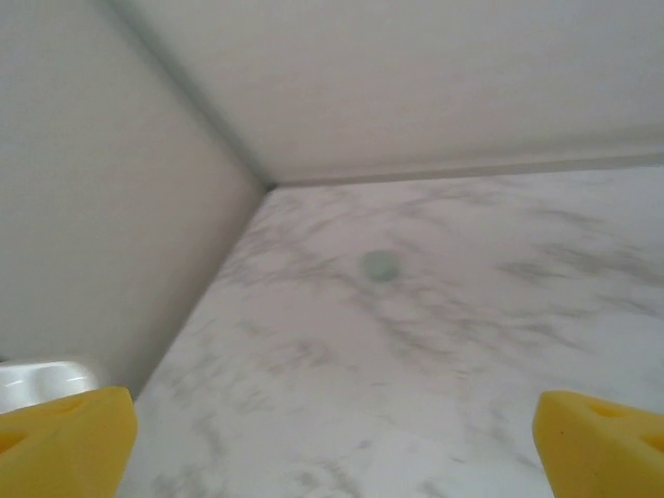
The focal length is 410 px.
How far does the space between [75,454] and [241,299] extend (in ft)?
2.26

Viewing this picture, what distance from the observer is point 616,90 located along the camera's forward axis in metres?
0.48

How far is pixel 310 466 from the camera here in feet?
1.59

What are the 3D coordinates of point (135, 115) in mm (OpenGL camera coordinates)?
(-366, 254, -756)

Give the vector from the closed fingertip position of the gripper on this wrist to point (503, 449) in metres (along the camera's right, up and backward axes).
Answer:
(0.166, -0.157, -0.302)

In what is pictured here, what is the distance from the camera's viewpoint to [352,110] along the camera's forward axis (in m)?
0.69

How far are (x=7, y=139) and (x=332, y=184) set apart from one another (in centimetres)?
53.9

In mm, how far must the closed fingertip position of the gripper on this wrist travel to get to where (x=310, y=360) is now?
504

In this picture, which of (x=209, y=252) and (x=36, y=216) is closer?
(x=36, y=216)

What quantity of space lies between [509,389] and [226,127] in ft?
2.46

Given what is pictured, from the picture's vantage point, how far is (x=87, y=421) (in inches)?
3.03

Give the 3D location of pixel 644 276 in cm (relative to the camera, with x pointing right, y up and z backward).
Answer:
(32.8, -2.5, -42.5)

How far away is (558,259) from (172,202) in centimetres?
69.4

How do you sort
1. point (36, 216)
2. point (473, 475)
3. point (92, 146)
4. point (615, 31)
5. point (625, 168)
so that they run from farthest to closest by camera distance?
point (92, 146), point (36, 216), point (625, 168), point (615, 31), point (473, 475)

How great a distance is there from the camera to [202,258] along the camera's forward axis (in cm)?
89.2

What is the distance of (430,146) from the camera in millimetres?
687

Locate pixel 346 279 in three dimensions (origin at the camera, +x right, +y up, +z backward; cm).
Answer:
(2.2, -4.3, -64.6)

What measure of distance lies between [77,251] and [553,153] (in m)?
0.78

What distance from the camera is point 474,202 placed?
607mm

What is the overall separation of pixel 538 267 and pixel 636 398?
17.2cm

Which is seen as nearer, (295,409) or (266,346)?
(295,409)

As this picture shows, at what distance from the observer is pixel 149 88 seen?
77.3 cm

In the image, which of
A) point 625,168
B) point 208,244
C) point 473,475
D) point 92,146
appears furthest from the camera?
point 208,244

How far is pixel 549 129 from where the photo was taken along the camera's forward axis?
22.17 inches

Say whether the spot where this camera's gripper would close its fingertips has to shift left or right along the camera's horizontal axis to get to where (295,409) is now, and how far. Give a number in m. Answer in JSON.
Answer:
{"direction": "left", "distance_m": 0.050}

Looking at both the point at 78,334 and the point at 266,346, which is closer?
the point at 266,346

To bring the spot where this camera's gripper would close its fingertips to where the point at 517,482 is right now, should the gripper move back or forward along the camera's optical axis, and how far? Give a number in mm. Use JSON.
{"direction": "forward", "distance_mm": 280}
